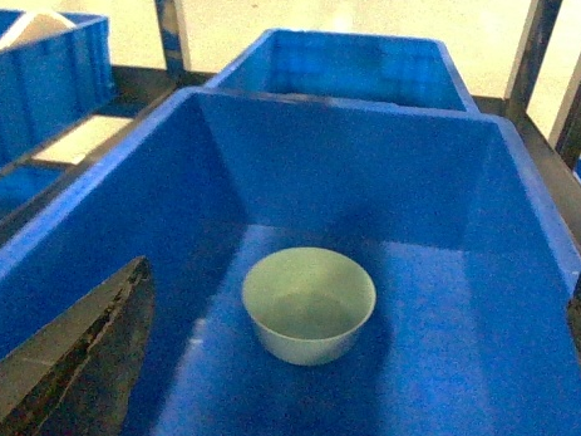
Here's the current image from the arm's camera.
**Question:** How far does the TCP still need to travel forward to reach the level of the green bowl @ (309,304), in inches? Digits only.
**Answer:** 11.2

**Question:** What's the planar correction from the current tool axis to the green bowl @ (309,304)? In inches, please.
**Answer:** left 0.8 and down 11.8

